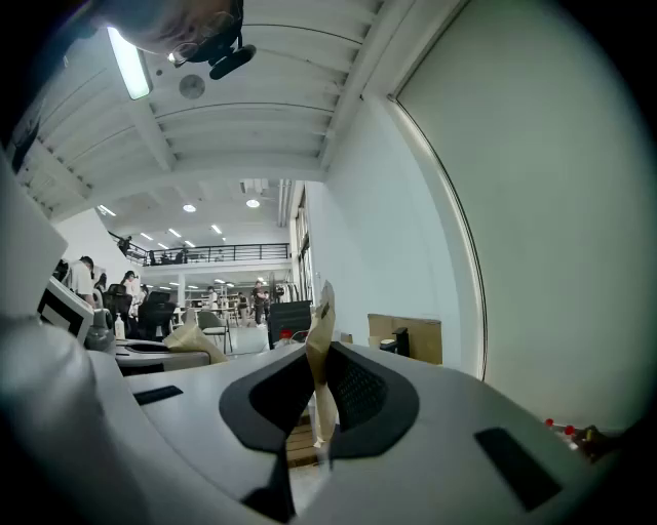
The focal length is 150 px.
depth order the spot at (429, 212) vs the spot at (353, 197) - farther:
The spot at (353, 197).
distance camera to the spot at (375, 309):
101.9 centimetres.
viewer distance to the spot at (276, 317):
165.3 centimetres.
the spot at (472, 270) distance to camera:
43.8 centimetres.
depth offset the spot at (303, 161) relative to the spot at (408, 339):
93.8 centimetres.
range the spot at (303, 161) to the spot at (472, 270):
187.5 centimetres.
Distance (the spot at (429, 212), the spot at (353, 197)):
76.8 centimetres.
